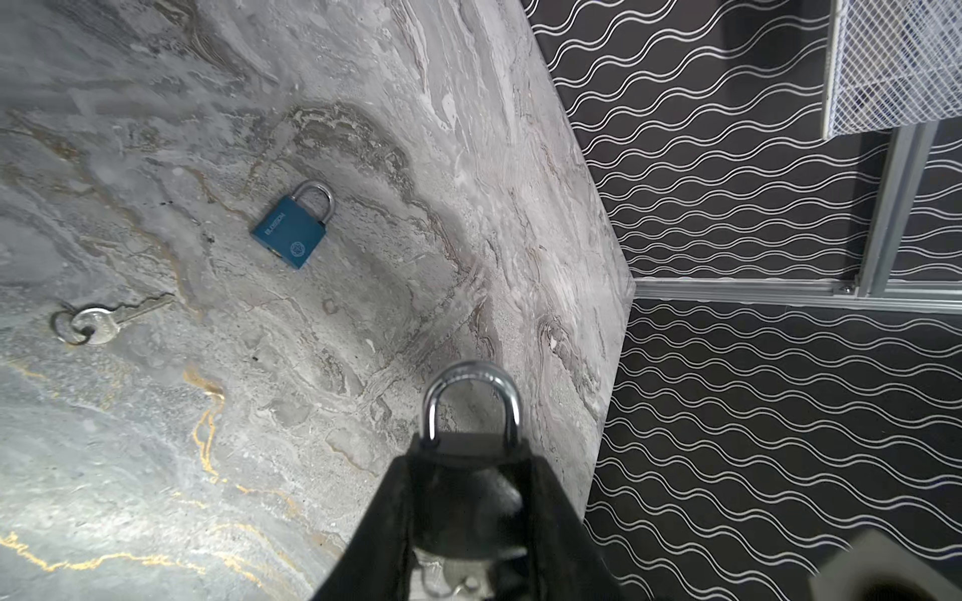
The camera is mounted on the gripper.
### How far is the blue padlock at [288, 230] located from the key at [98, 322], in inches?
4.2 in.

### Tell me the actual length of the blue padlock. Give it in inches.
2.5 in.

